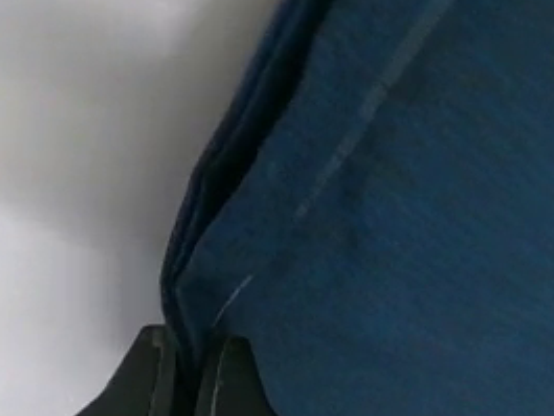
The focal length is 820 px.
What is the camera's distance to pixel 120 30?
13.0cm

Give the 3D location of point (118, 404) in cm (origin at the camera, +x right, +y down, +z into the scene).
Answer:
(-2.0, 2.5, 10.3)

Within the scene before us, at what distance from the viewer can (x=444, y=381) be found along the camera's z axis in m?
0.192

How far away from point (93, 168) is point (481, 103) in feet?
0.236

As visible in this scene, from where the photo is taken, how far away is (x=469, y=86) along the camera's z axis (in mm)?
153

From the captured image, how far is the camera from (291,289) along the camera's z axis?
0.167 m

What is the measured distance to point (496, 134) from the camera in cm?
16.0

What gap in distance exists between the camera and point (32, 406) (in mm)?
177

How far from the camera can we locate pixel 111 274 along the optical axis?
15.9cm

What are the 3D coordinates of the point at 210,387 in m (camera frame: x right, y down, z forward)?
(-0.009, 0.025, 0.111)

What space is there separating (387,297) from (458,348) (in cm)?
2.7

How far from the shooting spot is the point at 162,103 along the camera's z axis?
0.139 meters

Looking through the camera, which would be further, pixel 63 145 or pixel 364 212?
pixel 364 212

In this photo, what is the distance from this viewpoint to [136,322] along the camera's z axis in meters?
0.168

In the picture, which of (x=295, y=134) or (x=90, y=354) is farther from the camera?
(x=90, y=354)

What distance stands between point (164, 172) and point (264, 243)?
0.083 feet

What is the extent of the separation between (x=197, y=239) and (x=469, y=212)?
0.180 ft

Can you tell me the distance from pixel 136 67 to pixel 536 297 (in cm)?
10.4

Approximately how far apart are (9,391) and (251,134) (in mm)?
79

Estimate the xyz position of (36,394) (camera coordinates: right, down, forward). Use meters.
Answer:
(-0.053, 0.041, 0.175)

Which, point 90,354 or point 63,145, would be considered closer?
point 63,145
